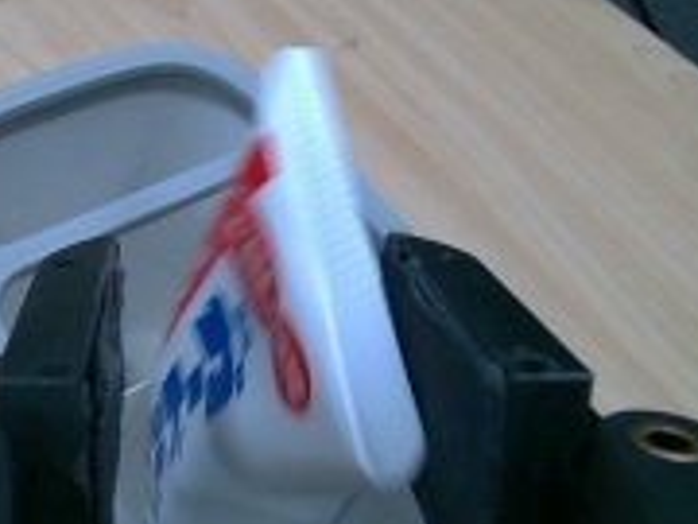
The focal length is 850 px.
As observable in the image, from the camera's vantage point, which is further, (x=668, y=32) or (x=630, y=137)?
(x=668, y=32)

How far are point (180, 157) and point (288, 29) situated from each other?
0.649ft

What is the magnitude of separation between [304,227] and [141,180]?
108 millimetres

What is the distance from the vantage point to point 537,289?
30.8 cm

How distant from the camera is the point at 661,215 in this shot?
34.3 centimetres

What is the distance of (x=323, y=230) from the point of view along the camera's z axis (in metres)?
0.080

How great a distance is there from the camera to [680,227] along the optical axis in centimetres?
34.1

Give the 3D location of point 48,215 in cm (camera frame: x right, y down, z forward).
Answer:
(-6.2, -1.0, 16.6)

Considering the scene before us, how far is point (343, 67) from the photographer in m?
0.354

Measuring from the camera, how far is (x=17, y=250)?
0.135 m

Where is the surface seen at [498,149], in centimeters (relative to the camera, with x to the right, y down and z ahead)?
(5.6, -4.4, 34.6)

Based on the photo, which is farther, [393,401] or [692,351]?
[692,351]

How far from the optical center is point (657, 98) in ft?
1.260

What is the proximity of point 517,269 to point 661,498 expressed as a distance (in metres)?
0.248

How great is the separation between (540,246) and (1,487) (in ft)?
0.911

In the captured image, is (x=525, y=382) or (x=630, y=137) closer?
(x=525, y=382)

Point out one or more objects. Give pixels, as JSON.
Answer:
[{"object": "white toothpaste tube", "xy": [273, 362]}]

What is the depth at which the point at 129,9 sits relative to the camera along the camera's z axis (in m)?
0.347
